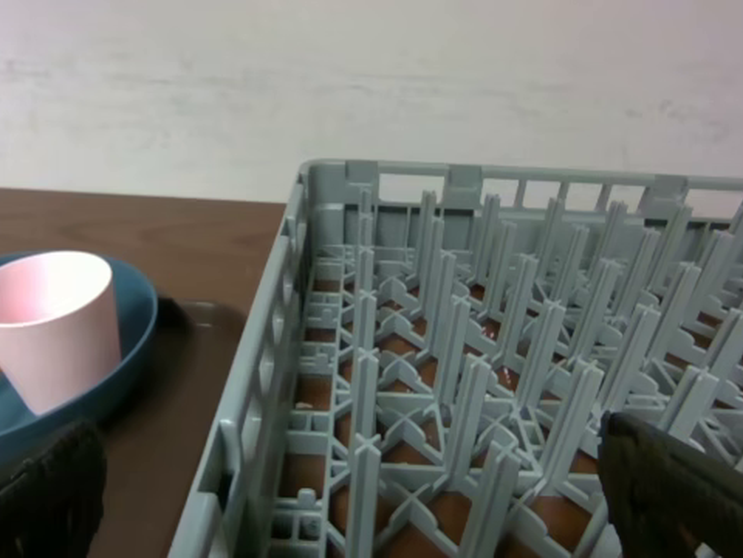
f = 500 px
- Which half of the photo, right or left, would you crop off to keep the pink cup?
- Right.
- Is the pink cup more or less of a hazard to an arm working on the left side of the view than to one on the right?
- More.
